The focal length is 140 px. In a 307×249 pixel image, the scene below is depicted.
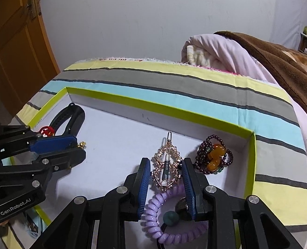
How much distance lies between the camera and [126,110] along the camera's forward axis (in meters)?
0.174

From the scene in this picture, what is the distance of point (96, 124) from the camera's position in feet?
0.598

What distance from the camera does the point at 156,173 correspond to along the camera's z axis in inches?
4.89

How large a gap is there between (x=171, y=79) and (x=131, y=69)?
92 mm

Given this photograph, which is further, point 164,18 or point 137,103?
point 164,18

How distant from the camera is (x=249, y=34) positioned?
961mm

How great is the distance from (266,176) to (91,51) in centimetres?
132.9

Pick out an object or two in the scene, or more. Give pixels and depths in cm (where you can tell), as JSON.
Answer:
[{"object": "striped sheet", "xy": [166, 87], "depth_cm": 22.0}, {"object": "rose-gold hair clip", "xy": [167, 168], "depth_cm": 12.3}, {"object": "purple coil tie", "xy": [151, 218]}, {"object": "brown blanket", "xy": [306, 82]}, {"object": "pink quilt", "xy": [224, 52], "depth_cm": 36.3}, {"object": "dark bead bracelet", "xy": [212, 154]}]

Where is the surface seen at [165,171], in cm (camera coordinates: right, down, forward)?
(1.0, 4.2, 12.1)

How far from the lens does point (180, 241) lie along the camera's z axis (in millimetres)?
77

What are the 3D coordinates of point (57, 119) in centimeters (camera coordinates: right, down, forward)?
(-14.6, -0.8, 18.1)

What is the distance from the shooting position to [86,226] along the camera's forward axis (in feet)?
0.184

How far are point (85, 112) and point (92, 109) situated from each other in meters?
0.013

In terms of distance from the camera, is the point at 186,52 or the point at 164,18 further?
the point at 164,18

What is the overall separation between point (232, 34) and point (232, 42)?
0.068 meters

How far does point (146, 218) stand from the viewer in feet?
0.311

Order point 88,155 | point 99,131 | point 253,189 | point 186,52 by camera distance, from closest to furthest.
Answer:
point 253,189 < point 88,155 < point 99,131 < point 186,52

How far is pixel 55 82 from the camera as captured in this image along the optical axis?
1.030ft
